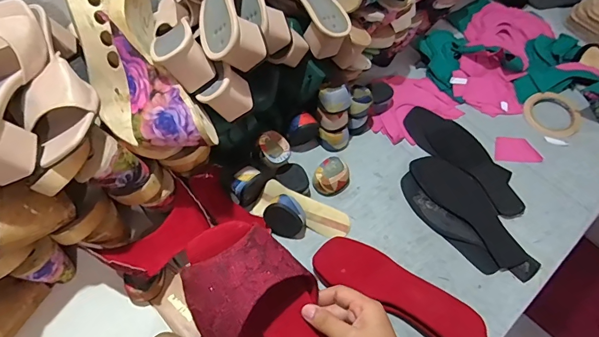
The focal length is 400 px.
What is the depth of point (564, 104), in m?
0.751
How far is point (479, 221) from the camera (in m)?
0.633
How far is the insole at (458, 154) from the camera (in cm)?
69.6
